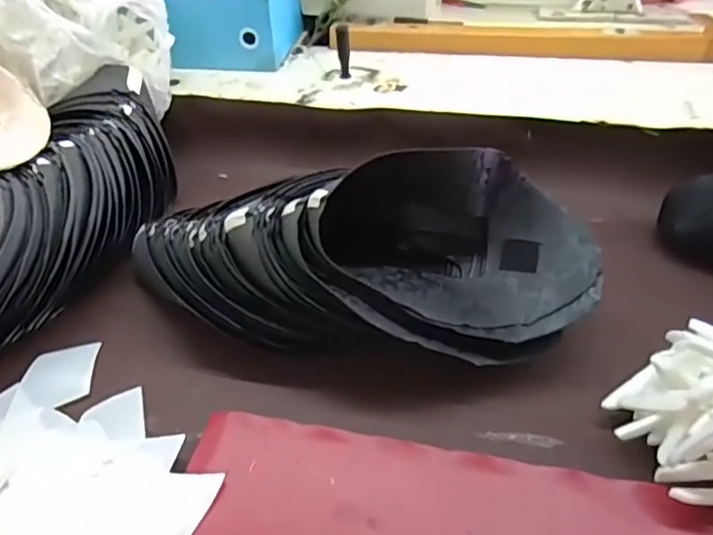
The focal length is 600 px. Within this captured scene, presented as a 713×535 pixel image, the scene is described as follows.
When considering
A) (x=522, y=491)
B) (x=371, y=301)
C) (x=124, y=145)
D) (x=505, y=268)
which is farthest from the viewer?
(x=124, y=145)

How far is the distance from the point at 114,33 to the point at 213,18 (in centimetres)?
12.9

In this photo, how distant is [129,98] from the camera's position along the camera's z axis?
656mm

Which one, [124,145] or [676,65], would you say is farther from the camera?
[676,65]

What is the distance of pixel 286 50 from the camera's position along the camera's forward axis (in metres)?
0.85

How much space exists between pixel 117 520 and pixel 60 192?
1.032 feet

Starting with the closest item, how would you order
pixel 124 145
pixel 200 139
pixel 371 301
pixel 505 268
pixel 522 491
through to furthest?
pixel 522 491 → pixel 371 301 → pixel 505 268 → pixel 124 145 → pixel 200 139

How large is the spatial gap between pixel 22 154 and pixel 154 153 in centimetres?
15.0

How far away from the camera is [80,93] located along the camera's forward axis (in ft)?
2.12

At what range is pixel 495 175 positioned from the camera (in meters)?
0.50

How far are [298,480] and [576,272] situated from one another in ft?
0.93

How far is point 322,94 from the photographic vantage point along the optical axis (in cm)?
76.1

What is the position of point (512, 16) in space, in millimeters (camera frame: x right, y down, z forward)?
(230, -371, 906)

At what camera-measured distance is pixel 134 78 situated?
665 mm

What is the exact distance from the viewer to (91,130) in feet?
2.04

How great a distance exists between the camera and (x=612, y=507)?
39.9 centimetres

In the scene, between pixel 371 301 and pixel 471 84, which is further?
pixel 471 84

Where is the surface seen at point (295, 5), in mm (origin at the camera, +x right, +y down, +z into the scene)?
(-90, -379, 871)

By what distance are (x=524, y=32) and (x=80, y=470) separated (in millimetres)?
765

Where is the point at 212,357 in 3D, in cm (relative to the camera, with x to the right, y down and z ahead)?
(-13.4, 8.4, 55.0)

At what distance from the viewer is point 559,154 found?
692 mm

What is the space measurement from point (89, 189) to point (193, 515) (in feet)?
1.12

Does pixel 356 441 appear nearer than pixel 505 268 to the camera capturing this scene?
Yes
